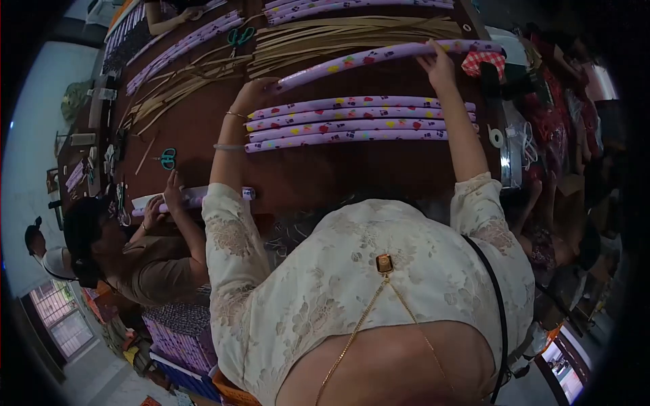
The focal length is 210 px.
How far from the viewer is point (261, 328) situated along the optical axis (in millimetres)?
182

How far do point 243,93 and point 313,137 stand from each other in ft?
0.754

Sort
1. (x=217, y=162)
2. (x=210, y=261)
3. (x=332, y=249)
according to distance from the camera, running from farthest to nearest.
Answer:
(x=217, y=162) > (x=210, y=261) > (x=332, y=249)

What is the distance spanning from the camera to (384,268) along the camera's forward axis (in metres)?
0.218

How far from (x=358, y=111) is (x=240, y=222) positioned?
0.417 metres

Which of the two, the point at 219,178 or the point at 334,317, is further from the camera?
the point at 219,178

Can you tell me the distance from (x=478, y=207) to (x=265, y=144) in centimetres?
53.6

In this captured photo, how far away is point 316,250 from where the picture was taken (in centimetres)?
24.8

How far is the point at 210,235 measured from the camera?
0.997ft

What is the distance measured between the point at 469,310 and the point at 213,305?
11.32 inches

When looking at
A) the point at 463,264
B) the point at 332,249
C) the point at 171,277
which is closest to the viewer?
the point at 463,264

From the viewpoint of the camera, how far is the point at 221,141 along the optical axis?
0.370 metres

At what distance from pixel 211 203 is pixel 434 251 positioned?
34.5 cm

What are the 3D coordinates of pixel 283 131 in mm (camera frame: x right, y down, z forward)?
(-98, -211, 551)

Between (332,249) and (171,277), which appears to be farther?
(171,277)

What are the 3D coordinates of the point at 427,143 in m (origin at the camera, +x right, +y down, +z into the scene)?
(0.354, -0.206, 0.590)

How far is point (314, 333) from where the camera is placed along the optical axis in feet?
0.545

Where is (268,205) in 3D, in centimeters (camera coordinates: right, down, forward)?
(-15.5, -0.4, 63.2)

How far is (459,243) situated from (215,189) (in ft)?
1.243

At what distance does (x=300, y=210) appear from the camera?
60.7 cm

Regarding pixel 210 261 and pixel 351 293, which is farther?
pixel 210 261

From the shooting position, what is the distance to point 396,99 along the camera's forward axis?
1.623ft

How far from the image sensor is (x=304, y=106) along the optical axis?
53.0 cm
